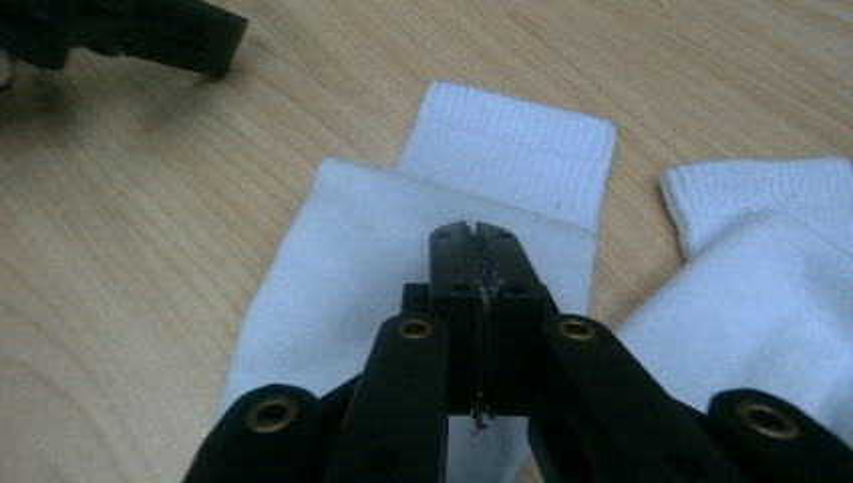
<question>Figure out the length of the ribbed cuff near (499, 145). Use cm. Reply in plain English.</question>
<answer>Probably 7.2 cm.</answer>
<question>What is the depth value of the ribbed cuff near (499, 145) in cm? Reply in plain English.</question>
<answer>It's about 16.4 cm away.</answer>
